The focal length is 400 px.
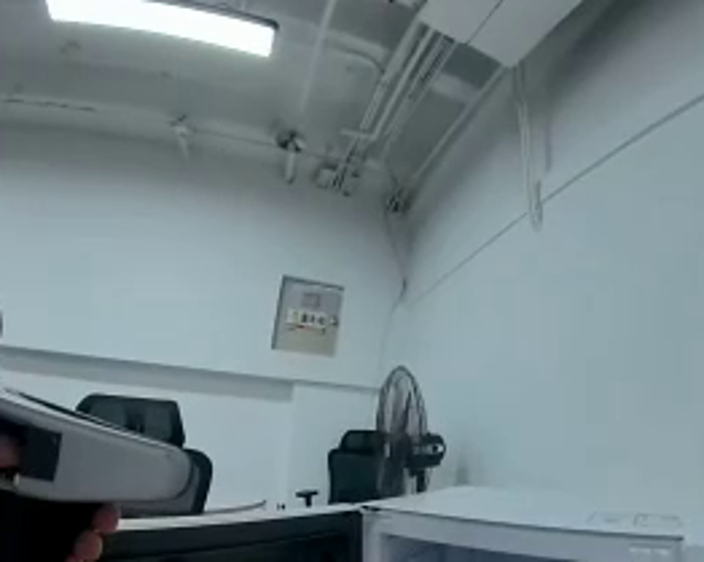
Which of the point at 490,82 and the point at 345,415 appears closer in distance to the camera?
the point at 490,82

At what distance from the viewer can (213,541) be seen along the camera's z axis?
311 mm

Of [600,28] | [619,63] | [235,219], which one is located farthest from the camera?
[235,219]

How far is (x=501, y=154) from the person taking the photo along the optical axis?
2.169m

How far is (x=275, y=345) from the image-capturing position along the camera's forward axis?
117.79 inches

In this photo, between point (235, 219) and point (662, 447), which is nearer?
point (662, 447)

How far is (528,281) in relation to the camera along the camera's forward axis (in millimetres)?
1591

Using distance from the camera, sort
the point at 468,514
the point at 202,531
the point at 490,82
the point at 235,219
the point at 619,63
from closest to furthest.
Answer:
the point at 202,531 < the point at 468,514 < the point at 619,63 < the point at 490,82 < the point at 235,219

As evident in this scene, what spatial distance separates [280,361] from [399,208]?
1546 millimetres

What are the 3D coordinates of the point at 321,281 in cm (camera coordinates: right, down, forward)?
(-22.8, -0.1, 320.5)

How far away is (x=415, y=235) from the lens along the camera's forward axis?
3233 millimetres

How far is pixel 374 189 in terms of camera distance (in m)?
3.483

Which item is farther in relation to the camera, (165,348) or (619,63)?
(165,348)

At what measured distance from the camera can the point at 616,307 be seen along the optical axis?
1.061 meters

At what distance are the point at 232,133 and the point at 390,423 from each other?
229.2 centimetres

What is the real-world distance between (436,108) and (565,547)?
283.6cm

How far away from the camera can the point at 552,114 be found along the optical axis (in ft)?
5.852

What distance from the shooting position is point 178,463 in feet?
0.601

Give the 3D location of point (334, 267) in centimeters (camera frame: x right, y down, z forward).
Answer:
(-13.2, -10.1, 325.3)

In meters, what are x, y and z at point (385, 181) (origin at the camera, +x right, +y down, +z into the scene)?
(0.242, -0.790, 3.374)

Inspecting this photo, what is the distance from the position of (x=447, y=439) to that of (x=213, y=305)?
1878mm

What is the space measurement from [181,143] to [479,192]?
209.1 cm

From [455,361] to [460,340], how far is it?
0.121m
